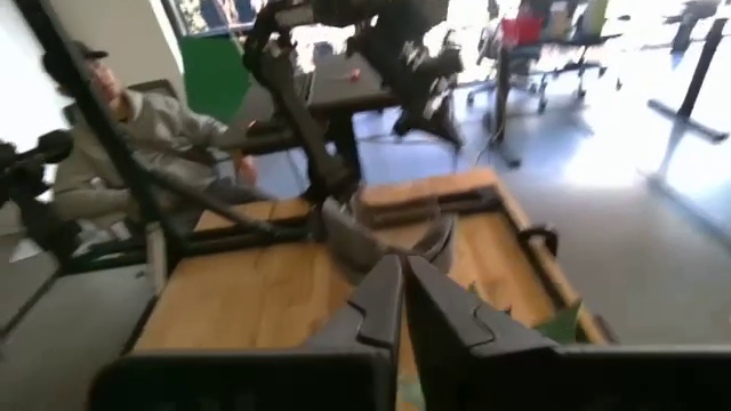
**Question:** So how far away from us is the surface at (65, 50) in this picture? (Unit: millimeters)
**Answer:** 585 millimeters

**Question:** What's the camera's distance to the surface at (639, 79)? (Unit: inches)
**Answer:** 140.2 inches

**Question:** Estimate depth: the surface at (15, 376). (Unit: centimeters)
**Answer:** 168.6 centimeters

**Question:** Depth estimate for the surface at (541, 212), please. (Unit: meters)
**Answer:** 2.189 meters

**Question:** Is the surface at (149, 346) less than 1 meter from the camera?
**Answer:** Yes

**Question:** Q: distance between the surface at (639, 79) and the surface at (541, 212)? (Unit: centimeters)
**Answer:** 246.7 centimeters

